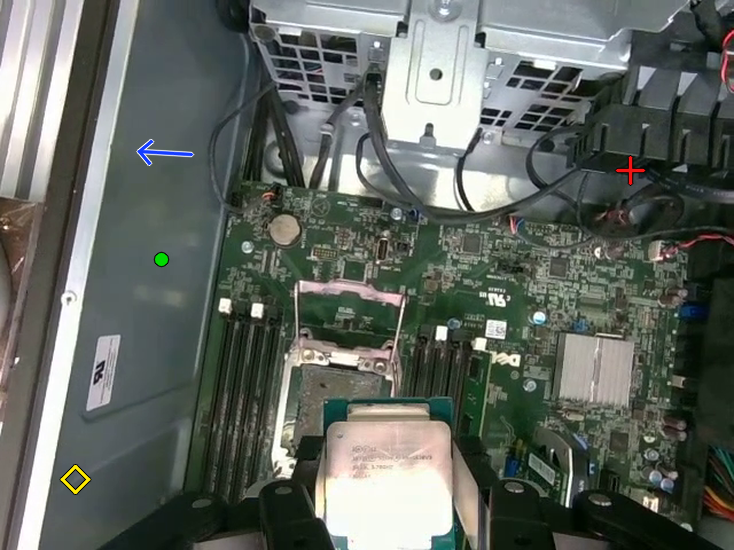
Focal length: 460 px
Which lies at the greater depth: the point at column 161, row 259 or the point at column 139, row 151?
The point at column 161, row 259 is more distant.
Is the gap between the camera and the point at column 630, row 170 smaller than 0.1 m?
Nope
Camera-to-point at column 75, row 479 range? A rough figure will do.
0.18 m or so.
